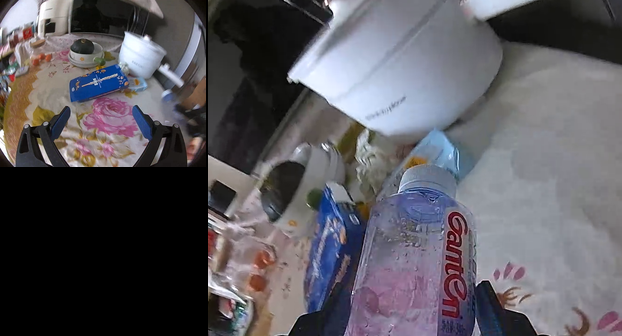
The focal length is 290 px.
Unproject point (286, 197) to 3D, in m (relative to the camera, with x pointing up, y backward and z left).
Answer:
(-0.041, -0.428, 0.205)

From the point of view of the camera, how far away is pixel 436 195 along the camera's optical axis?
137 millimetres

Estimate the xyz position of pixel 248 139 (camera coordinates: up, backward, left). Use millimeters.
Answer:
(71, -509, 332)

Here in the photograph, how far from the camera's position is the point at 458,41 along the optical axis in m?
0.283

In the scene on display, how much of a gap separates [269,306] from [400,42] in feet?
1.775

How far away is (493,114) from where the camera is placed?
0.307 metres

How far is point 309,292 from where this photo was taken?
1.109ft

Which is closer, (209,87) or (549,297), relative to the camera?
(549,297)

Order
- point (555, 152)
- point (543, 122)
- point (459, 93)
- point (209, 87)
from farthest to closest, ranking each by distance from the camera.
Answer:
point (209, 87), point (459, 93), point (543, 122), point (555, 152)

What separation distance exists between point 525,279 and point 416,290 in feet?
0.402

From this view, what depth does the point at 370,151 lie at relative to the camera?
35.0 cm

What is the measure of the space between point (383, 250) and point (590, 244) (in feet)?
0.468

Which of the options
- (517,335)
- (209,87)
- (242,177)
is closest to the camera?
(517,335)

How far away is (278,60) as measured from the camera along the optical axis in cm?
45.6

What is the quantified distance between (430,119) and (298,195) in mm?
228

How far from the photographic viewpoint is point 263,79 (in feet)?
1.519

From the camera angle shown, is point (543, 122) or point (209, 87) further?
point (209, 87)

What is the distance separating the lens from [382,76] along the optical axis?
28.3 cm

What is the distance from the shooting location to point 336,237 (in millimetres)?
280

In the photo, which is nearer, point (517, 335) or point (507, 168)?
point (517, 335)

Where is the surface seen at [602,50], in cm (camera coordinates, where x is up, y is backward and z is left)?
(21.0, -37.4, -30.3)

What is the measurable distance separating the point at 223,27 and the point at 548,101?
51.2 centimetres

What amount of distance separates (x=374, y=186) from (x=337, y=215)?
6.6cm
